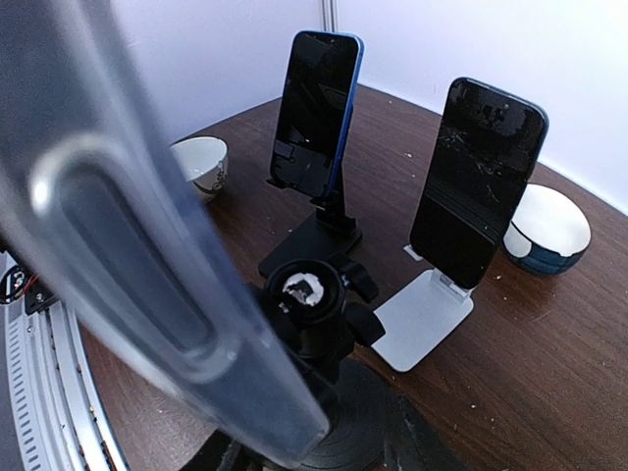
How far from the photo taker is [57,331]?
0.311 m

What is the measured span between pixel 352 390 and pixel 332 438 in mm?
45

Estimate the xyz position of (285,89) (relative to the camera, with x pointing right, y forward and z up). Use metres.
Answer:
(-0.031, 0.284, 0.131)

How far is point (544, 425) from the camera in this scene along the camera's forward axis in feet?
0.703

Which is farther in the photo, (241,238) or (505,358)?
(241,238)

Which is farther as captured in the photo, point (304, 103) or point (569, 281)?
point (569, 281)

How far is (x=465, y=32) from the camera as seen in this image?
19.62 inches

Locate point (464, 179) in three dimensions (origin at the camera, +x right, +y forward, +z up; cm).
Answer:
(9.9, 21.0, 3.7)

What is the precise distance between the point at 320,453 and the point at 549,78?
609 mm

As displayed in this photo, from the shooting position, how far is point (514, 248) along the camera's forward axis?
310mm

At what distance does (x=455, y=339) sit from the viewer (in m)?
0.289

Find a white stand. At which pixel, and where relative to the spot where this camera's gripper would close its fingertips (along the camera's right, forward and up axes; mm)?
[424, 319], offset (100, 209, -28)

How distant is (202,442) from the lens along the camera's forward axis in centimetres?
23.5

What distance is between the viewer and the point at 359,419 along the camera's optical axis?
23.8cm

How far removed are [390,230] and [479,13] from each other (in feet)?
1.444

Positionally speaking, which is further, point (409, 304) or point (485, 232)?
point (409, 304)

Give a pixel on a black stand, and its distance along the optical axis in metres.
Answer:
(312, 239), 0.384 metres

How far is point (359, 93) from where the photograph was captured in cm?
70.5

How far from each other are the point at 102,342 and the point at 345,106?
34.8 cm
